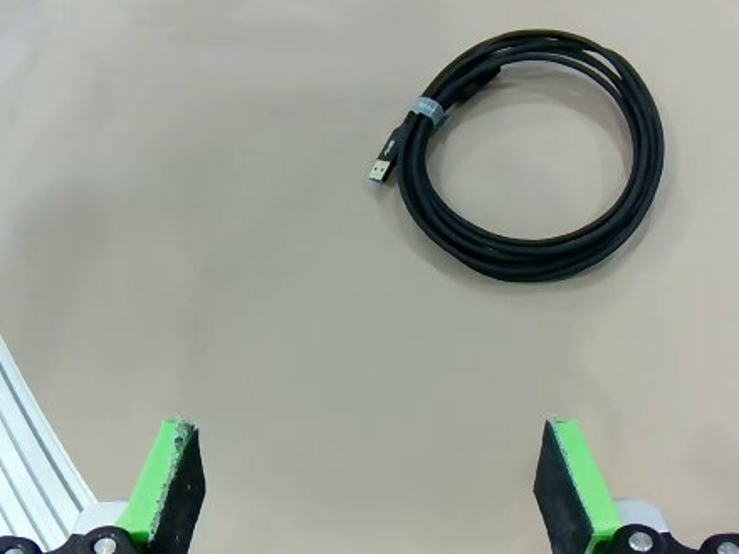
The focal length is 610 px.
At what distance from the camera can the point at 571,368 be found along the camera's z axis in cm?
28.7

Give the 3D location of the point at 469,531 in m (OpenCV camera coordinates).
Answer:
(0.049, 0.122, 0.271)

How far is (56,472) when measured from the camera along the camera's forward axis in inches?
19.77

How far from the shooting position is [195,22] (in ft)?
1.483

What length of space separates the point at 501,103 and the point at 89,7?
420 mm

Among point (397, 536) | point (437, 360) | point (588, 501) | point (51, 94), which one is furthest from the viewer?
point (51, 94)

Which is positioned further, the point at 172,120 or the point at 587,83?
the point at 172,120

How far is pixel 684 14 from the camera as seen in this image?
0.342 metres

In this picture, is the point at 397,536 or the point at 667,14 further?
the point at 667,14

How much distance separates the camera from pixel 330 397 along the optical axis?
31.3cm

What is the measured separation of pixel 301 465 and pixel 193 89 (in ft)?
0.924

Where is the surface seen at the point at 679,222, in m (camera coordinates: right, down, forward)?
(0.168, -0.029, 0.298)

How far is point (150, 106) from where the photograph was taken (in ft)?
1.406

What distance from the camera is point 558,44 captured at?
0.332 metres

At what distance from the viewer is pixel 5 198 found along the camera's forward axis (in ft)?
1.451

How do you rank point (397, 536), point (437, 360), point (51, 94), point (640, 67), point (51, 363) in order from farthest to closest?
point (51, 94) > point (51, 363) > point (640, 67) > point (437, 360) > point (397, 536)

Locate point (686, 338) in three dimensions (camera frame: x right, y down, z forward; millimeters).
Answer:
(160, 31, 276)

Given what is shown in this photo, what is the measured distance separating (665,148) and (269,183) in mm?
240

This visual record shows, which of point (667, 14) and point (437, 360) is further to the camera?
point (667, 14)

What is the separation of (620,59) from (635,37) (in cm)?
4.8

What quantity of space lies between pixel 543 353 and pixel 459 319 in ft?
0.154

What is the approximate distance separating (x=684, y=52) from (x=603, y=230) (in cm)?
15.0

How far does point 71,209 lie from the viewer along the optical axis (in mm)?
413
